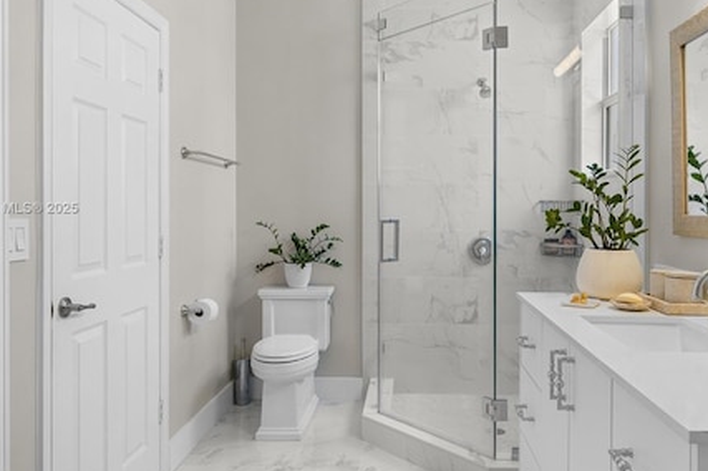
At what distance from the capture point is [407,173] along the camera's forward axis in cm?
274

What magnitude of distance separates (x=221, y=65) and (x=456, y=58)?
4.64 ft

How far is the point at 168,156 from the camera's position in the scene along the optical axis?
7.93 feet

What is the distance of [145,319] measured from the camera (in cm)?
226

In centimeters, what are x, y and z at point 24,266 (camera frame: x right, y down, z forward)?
(-94, 8, 160)

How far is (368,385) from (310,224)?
104 centimetres

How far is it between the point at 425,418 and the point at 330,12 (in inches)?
95.6

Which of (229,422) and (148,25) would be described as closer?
(148,25)

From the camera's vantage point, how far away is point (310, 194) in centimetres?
335

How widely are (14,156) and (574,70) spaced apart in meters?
2.09

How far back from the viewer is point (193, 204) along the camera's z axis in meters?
2.74

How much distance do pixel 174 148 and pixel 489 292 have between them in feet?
5.28

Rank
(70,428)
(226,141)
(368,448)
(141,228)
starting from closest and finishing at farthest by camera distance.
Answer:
(70,428) < (141,228) < (368,448) < (226,141)

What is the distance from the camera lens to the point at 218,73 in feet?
10.0

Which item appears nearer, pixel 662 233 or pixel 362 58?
pixel 662 233

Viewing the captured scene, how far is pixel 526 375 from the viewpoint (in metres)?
1.80

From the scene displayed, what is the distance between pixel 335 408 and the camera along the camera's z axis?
10.6 feet

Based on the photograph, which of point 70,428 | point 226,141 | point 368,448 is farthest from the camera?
point 226,141

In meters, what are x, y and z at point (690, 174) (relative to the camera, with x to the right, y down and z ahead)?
(1.13, -0.20, 1.68)

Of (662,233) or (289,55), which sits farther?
(289,55)

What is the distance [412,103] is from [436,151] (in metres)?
0.32

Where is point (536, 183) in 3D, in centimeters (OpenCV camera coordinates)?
(83, -24, 233)

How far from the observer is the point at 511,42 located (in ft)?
7.53
